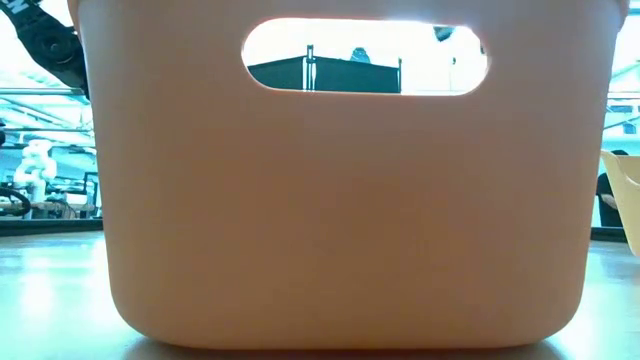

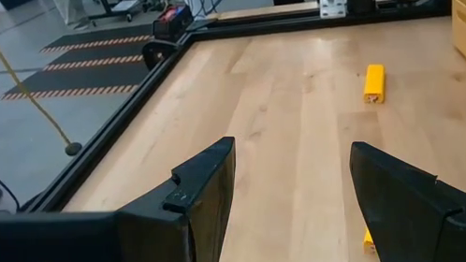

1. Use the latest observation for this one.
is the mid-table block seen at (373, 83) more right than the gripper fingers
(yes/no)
yes
